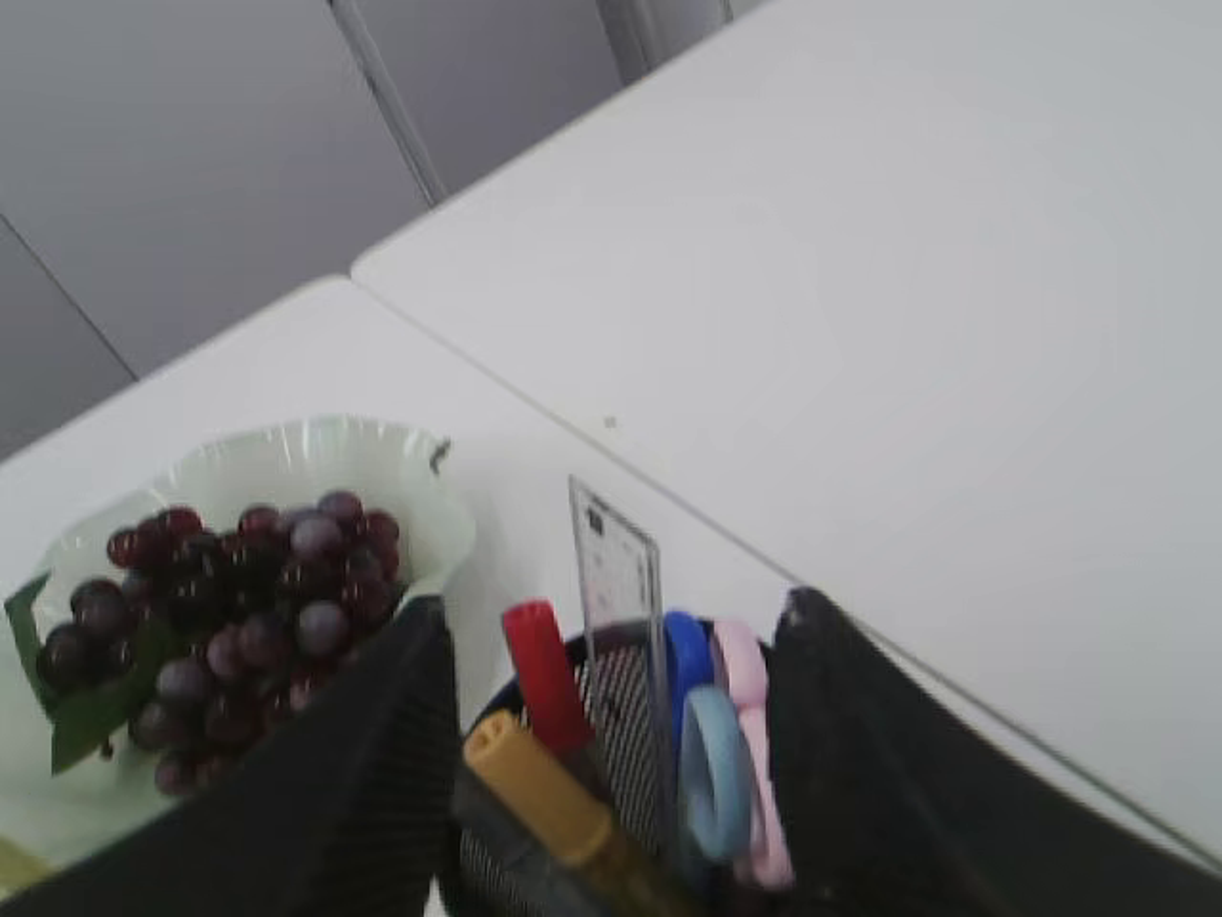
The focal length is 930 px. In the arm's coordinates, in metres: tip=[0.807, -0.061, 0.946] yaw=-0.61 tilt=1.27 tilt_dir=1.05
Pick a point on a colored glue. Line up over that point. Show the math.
Colored glue: at (718, 774)
Going straight down, the gripper lands at: (707, 828)
Gap right in the picture ≈ 0.003 m
Gap up in the picture ≈ 0.006 m
Picture right, in the arm's axes = (cos(yaw), sin(yaw)) = (cos(-0.61), sin(-0.61)) = (0.820, -0.573)
Picture up, in the arm's axes = (-sin(yaw), cos(yaw)) = (0.573, 0.820)
Move = gap right × picture right + gap up × picture up = 0.003 × (0.820, -0.573) + 0.006 × (0.573, 0.820) = (0.006, 0.003) m
Target = tip + move = (0.807, -0.061) + (0.006, 0.003) = (0.813, -0.058) m
Distance to move = √(0.006² + 0.003²) = 0.007 m
Already lined up (within 0.02 m)? 0.007 < 0.02, so yes
